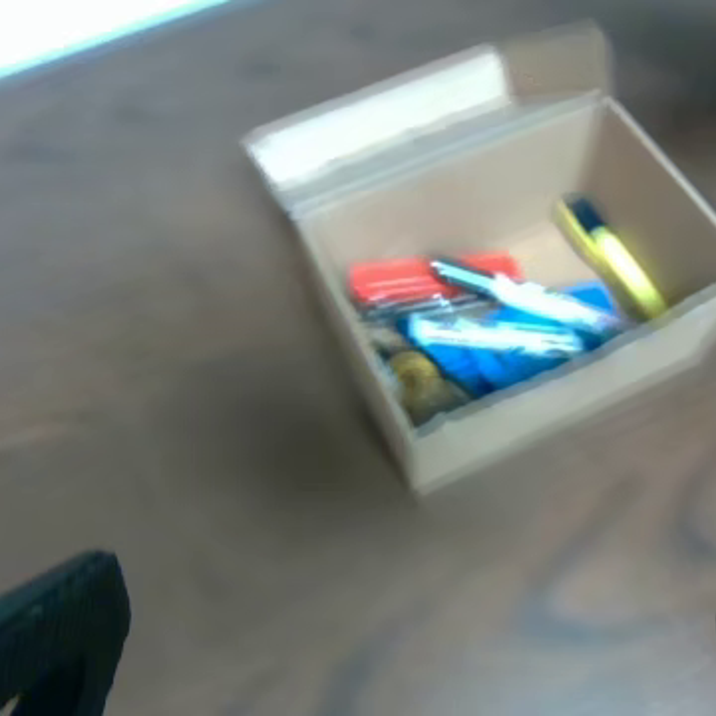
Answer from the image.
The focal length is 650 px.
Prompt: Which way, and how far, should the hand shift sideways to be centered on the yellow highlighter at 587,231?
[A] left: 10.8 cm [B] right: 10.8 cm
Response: B

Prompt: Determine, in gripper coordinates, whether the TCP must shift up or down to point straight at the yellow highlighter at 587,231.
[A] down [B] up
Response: A

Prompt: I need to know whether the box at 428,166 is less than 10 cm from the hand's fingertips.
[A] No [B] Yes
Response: A

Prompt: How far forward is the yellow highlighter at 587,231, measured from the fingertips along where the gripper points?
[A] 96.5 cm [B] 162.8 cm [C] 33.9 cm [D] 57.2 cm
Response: C

